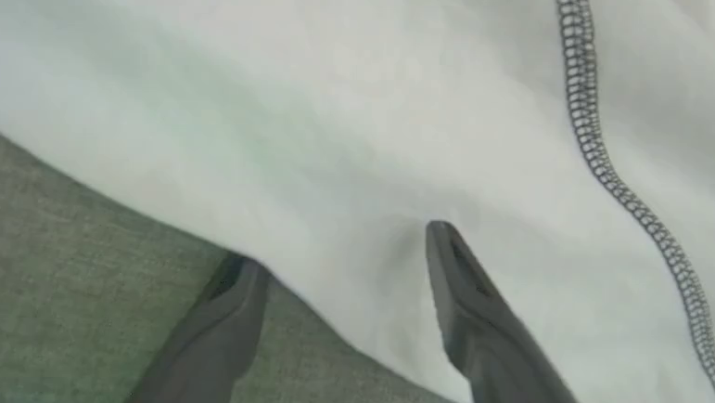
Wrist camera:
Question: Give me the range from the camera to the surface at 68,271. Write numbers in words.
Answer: Ten centimetres.

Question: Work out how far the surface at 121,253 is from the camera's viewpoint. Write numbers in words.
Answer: Ten centimetres.

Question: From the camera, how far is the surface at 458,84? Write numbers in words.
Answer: Twelve centimetres.

